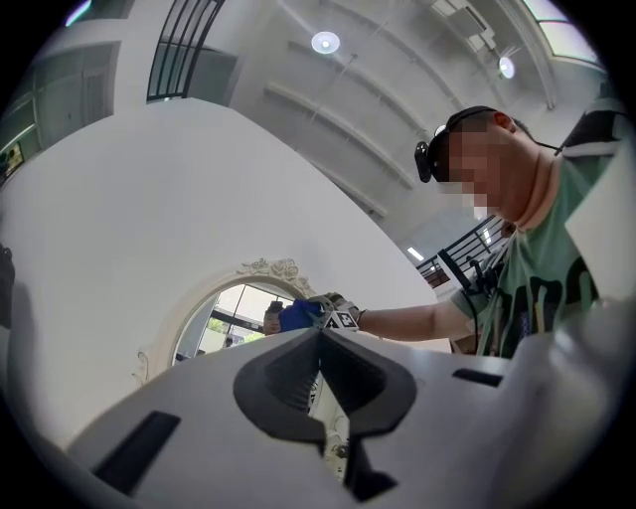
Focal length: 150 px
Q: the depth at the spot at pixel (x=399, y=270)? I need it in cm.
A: 120.3 centimeters
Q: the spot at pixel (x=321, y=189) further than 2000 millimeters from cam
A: no
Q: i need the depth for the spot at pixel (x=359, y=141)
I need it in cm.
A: 379.7 centimeters
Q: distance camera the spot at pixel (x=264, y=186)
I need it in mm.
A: 810 millimeters
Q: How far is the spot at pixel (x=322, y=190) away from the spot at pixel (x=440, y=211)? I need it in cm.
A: 516.4 centimeters
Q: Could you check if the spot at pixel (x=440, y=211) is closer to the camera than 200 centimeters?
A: no
